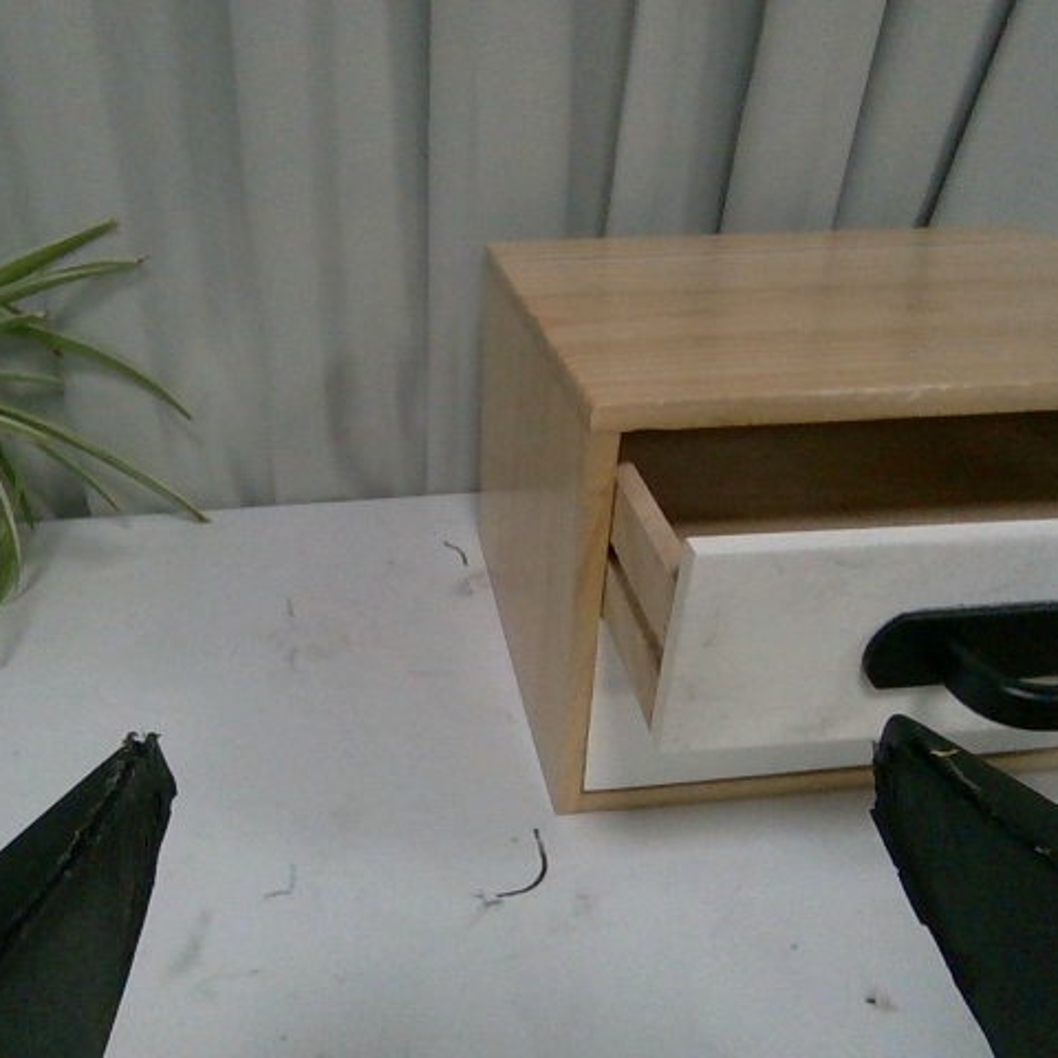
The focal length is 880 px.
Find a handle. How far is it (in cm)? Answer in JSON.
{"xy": [1037, 666], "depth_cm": 27.3}
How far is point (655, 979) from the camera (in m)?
0.340
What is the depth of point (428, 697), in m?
0.482
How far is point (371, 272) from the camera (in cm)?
57.9
